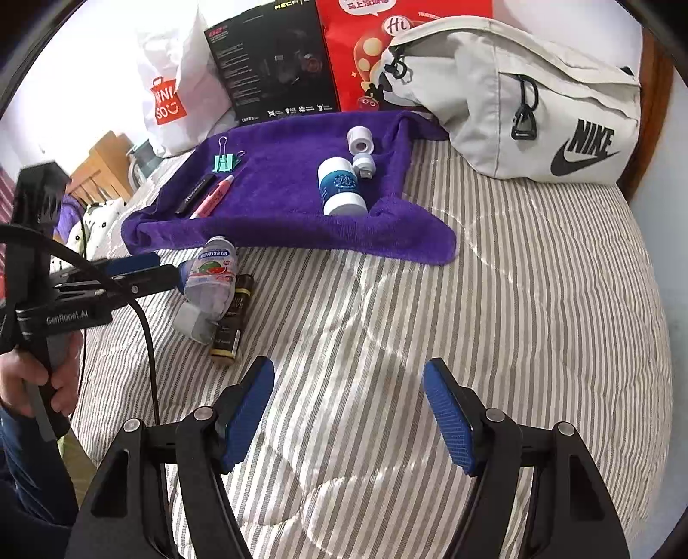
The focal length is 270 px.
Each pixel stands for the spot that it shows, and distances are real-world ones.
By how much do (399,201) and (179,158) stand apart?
0.510 m

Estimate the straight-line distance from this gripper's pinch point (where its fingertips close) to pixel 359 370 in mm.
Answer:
46

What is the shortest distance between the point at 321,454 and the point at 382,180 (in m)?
0.250

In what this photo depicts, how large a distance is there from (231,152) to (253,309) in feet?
0.969

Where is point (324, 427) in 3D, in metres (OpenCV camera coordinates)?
(-0.017, 0.088, 0.156)

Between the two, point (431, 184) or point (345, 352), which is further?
point (431, 184)

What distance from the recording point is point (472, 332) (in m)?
0.171

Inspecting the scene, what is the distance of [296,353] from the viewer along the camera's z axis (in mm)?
185

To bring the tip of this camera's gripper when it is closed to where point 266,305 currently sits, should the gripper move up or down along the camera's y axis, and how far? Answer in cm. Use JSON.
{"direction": "up", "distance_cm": 2.6}

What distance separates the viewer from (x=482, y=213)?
0.730ft

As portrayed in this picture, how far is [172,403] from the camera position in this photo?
0.176 meters

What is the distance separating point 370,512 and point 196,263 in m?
0.221

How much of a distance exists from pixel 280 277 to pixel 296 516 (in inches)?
7.41

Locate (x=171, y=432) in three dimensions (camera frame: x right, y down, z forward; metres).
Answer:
(-0.060, 0.047, 0.064)

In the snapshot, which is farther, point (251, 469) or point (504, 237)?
point (504, 237)

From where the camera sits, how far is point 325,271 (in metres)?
0.215

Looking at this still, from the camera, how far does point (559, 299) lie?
16.8cm

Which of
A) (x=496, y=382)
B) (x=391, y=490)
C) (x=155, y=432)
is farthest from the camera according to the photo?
(x=496, y=382)

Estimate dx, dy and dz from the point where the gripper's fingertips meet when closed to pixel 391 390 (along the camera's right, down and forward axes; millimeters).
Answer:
(26, 27, 33)

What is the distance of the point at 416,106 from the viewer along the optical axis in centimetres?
30.4

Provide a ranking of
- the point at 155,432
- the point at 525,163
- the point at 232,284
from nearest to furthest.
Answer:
the point at 155,432, the point at 232,284, the point at 525,163

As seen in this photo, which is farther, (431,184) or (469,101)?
(431,184)

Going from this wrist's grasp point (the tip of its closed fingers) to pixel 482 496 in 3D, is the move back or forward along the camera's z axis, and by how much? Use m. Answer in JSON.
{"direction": "back", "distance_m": 0.087}

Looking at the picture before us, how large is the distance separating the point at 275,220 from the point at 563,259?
26.0 centimetres

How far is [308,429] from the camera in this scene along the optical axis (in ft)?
0.513

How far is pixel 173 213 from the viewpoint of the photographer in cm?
30.0

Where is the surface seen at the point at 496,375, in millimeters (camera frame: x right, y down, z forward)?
(100, 56, 153)
